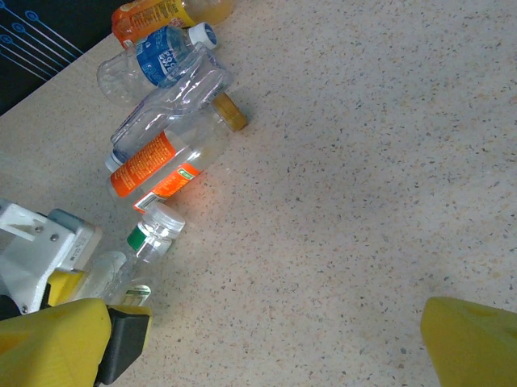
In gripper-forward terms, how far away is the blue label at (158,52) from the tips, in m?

0.329 metres

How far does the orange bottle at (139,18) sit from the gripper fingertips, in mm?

442 millimetres

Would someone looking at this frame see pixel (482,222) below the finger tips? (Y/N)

N

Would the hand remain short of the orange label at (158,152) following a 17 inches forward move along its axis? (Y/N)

N

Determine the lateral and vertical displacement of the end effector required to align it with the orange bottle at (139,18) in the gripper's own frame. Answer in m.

0.160 metres to the left and 0.101 metres up

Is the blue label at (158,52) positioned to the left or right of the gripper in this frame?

left

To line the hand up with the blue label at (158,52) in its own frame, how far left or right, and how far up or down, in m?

0.119 metres to the left and 0.061 metres up

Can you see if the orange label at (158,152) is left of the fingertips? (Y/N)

Y

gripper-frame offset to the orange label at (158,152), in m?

0.102 metres to the left, 0.026 metres down and 0.229 metres forward

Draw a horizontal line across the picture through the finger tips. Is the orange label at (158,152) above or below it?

above

